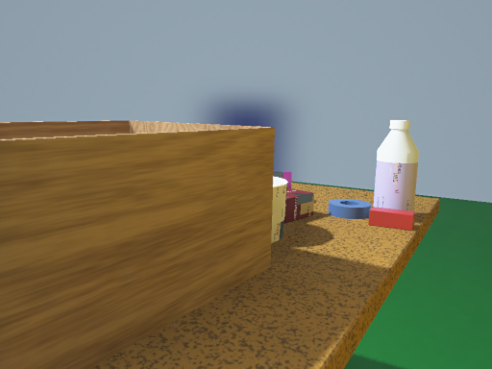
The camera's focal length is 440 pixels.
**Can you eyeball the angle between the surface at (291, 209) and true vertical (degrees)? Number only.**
0

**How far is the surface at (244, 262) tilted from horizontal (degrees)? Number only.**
90

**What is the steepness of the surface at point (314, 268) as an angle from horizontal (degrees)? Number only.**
0

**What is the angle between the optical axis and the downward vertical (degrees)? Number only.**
80

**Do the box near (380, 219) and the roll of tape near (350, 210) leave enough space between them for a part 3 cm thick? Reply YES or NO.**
NO

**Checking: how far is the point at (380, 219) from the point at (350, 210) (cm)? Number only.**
6

